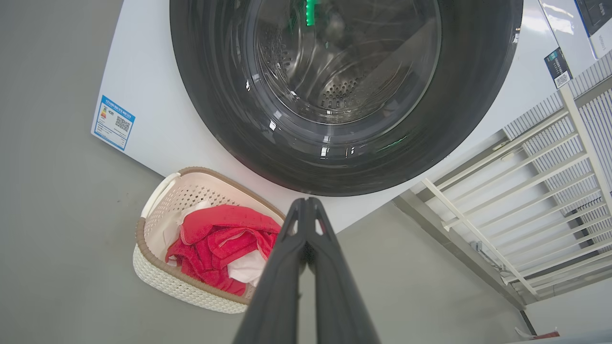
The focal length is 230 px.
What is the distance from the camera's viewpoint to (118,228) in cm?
42.9

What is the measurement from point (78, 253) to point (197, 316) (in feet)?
0.763

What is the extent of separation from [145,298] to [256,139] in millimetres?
349

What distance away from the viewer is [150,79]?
0.388 metres

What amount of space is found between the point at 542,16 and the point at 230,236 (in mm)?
593

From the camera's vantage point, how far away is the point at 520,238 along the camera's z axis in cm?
169.8

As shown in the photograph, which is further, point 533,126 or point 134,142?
point 533,126

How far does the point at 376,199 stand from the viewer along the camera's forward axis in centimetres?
50.5

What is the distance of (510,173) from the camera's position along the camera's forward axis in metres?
1.391

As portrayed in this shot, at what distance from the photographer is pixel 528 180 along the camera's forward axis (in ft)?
4.651

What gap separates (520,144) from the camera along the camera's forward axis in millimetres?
1292

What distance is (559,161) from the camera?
1.320 metres

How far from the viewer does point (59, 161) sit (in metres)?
0.409

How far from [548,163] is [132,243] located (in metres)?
2.019

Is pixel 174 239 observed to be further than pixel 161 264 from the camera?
Yes

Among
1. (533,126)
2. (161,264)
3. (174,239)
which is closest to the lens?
(161,264)

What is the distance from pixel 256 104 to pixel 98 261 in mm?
383

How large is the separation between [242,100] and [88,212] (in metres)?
0.346

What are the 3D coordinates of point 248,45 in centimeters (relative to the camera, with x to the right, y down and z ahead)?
(-9.0, -21.7, 36.0)

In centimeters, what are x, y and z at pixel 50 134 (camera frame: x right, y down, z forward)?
(-49.2, -9.5, 41.9)

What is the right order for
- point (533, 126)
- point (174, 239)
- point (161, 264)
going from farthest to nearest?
point (533, 126), point (174, 239), point (161, 264)

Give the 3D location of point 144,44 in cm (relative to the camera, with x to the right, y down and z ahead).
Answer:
(-25.6, -22.0, 35.5)
